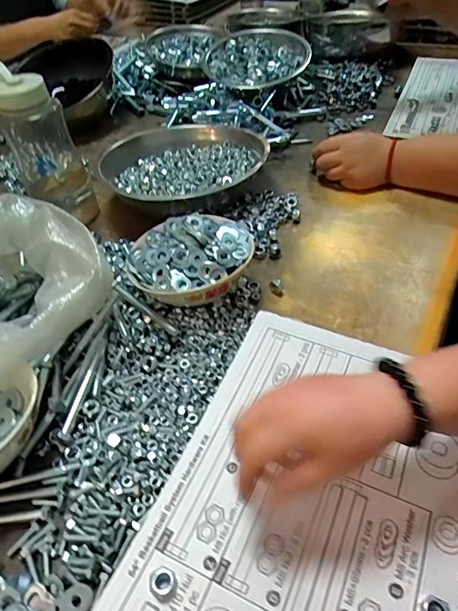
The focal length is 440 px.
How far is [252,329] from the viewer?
1.449 ft

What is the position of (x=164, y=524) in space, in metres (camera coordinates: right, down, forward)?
(-0.048, 0.163, 0.326)

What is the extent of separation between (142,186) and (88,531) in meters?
0.479

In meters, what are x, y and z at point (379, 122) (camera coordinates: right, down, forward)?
(0.295, -0.359, 0.861)

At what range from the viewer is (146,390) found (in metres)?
0.441

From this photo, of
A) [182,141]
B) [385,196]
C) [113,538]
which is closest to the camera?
[113,538]

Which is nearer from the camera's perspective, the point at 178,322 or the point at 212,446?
the point at 212,446

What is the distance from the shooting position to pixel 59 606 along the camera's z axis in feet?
1.050

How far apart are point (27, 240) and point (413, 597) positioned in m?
0.454

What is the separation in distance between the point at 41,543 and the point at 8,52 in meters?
1.267

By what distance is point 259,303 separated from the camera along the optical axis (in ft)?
1.715

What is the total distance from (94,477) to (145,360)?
0.427 feet

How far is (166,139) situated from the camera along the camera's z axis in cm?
75.0

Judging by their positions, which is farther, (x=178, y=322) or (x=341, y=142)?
(x=341, y=142)

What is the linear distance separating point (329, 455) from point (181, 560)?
13.9 cm

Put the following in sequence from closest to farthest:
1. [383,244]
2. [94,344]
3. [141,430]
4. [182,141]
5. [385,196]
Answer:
1. [141,430]
2. [94,344]
3. [383,244]
4. [385,196]
5. [182,141]

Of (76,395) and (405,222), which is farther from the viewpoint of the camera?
(405,222)

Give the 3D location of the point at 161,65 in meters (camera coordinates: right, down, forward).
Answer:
(-0.152, -0.540, 0.987)

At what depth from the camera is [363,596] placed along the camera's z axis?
0.288 meters

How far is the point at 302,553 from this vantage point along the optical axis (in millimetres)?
308

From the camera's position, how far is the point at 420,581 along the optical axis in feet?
0.953

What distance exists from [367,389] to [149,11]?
1.623 metres

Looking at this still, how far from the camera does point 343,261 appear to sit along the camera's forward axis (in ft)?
1.834
